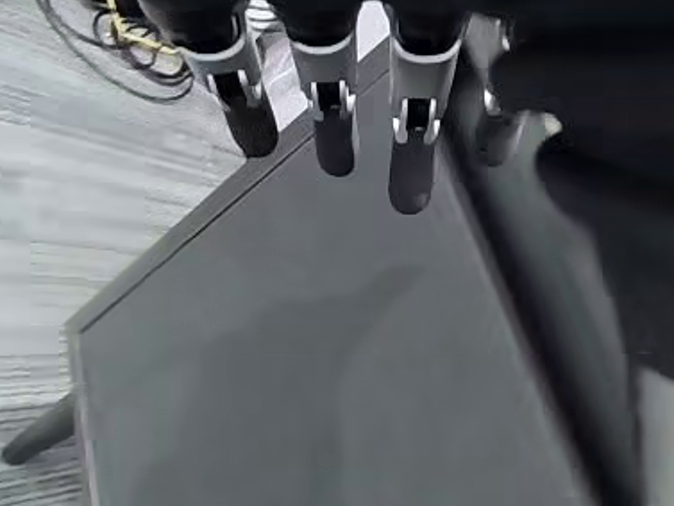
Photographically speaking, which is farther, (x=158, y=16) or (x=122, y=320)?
(x=122, y=320)

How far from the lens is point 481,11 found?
0.07 meters

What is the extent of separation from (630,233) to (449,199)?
0.625 ft

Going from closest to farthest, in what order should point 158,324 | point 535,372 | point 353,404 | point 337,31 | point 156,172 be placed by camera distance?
1. point 337,31
2. point 535,372
3. point 353,404
4. point 158,324
5. point 156,172

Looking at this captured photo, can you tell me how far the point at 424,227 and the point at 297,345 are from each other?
0.10 m

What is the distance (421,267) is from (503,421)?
7.5 centimetres

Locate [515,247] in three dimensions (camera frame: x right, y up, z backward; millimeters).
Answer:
(73, 2, -222)

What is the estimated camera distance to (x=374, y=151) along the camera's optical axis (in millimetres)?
279

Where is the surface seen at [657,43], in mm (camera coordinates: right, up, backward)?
(29, 19, -48)

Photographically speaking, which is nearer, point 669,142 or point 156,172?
point 669,142

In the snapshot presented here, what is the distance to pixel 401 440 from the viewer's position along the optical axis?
0.817 ft

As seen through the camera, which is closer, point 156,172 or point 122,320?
point 122,320

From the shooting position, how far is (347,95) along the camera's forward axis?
0.15 metres

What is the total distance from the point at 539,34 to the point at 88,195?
799mm

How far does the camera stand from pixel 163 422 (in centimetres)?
36.7

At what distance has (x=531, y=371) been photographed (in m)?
0.21

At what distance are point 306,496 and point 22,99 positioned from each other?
0.70 m

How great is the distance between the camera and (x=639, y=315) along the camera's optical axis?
0.07 m

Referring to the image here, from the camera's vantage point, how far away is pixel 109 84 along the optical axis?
0.88 meters

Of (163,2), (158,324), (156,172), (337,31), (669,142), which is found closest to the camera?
(669,142)

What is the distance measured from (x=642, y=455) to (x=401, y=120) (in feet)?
0.32

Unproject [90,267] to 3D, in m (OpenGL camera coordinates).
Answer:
(-0.309, -0.019, -0.732)

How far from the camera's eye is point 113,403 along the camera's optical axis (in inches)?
16.11
